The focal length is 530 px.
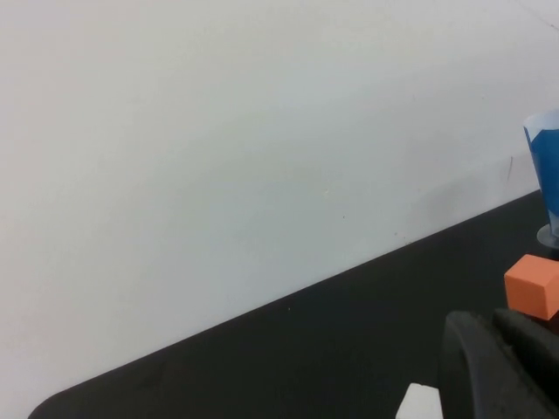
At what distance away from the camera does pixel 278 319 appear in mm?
582

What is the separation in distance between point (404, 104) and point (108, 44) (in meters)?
0.319

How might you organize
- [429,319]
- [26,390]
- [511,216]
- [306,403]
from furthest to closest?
[511,216] → [26,390] → [429,319] → [306,403]

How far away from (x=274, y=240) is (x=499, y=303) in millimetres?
240

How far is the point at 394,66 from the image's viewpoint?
58.3cm

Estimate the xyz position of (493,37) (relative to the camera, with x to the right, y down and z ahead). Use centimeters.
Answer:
(24.1, -20.3, 61.1)

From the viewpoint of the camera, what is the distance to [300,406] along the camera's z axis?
45.0 cm

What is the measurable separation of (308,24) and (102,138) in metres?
0.232

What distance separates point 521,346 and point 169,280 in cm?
50.7

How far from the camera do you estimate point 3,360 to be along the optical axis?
0.541 m

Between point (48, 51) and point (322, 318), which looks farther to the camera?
point (322, 318)

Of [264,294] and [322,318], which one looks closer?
[322,318]

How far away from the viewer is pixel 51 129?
0.490m

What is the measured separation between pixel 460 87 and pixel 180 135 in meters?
0.327

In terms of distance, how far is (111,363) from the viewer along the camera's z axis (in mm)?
582

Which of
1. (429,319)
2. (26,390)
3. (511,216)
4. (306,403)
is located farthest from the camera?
(511,216)

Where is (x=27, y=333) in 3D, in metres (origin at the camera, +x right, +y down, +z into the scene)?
(-0.257, 0.121, 0.542)

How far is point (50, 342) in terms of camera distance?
1.811 ft

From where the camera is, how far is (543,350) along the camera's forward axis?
3.74 inches

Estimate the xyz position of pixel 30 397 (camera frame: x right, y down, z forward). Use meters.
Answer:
(-0.264, 0.192, 0.562)

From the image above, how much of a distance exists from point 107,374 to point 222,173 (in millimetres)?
252

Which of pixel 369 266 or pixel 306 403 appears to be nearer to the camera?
pixel 306 403

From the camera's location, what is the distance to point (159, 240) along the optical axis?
55.6cm
